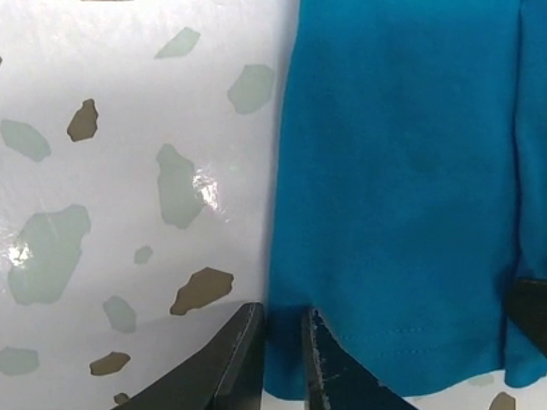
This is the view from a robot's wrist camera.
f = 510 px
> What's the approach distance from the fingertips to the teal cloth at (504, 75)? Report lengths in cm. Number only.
5.9
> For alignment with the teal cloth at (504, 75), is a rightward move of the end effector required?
Yes
